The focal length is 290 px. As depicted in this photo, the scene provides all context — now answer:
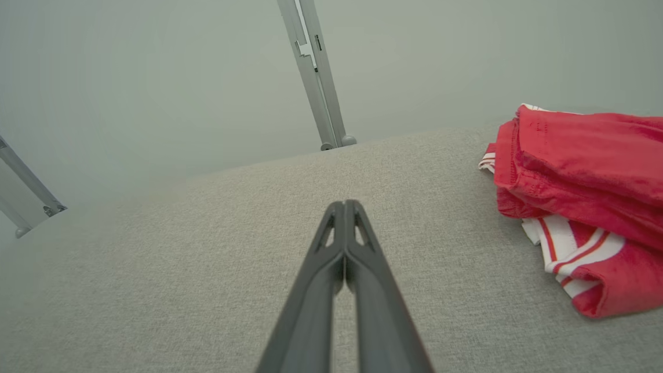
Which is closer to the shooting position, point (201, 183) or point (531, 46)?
point (201, 183)

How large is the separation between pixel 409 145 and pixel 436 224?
0.588ft

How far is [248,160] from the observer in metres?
0.852

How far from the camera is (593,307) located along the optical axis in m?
0.168

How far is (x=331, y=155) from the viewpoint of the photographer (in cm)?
44.6

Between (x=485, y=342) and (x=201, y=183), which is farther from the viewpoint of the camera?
(x=201, y=183)

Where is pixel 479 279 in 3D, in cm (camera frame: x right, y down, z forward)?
(11.0, 6.9, 21.0)

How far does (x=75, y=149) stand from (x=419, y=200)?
1.058m

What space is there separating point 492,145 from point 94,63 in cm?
92.9

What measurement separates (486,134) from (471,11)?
40.6 centimetres

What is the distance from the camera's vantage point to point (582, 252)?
0.186 meters

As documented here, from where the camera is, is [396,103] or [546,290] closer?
[546,290]

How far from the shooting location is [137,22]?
26.07 inches

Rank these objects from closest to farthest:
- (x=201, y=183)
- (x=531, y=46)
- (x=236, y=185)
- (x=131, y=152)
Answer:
(x=236, y=185) < (x=201, y=183) < (x=531, y=46) < (x=131, y=152)

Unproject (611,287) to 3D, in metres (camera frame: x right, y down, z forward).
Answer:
(0.160, 0.058, 0.155)

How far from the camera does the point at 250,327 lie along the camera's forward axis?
0.738 ft

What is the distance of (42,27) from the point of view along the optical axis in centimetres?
67.2

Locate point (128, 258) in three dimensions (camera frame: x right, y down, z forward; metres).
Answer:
(-0.244, 0.087, 0.341)

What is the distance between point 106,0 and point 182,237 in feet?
2.196

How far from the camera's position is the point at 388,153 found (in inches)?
15.86

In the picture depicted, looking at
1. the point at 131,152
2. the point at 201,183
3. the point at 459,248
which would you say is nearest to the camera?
the point at 459,248

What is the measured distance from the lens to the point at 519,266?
0.687 feet

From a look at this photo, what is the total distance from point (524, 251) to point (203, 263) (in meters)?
0.295
